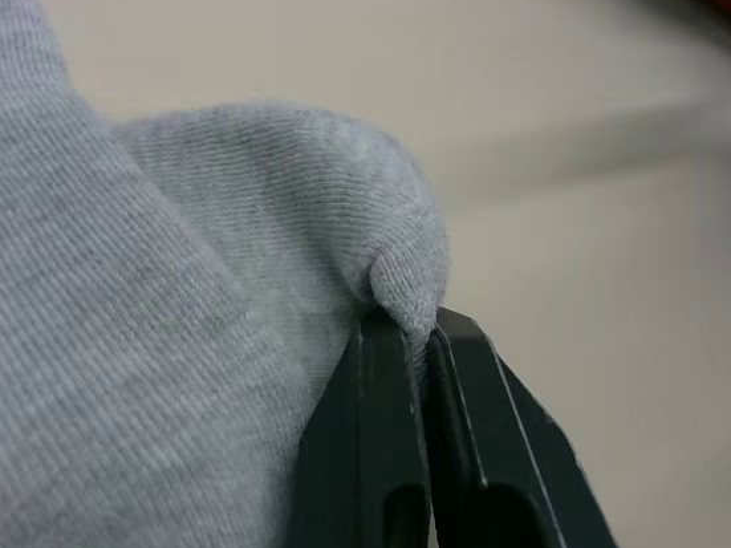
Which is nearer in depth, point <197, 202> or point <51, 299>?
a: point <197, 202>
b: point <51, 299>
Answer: b
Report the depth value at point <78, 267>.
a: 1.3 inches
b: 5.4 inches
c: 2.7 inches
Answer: c
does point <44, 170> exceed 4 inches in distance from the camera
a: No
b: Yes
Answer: a
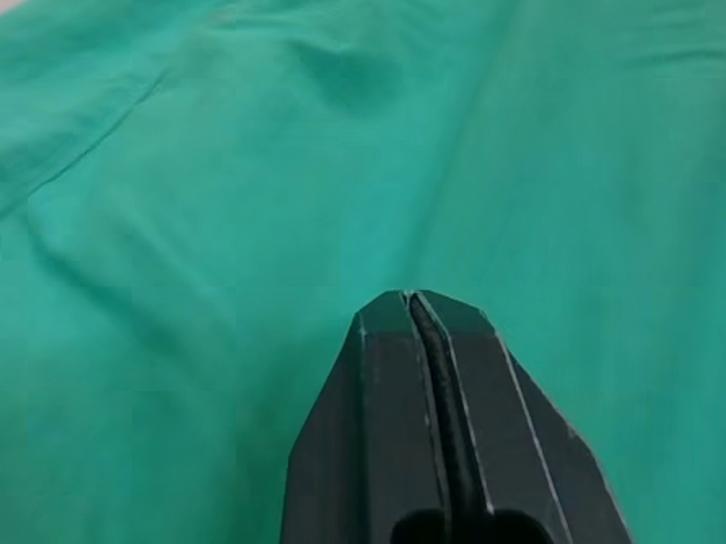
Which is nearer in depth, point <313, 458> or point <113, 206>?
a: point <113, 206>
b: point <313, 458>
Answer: b
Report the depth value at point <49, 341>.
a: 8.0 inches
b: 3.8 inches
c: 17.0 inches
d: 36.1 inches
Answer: b
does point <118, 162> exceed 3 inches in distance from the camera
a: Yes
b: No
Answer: a
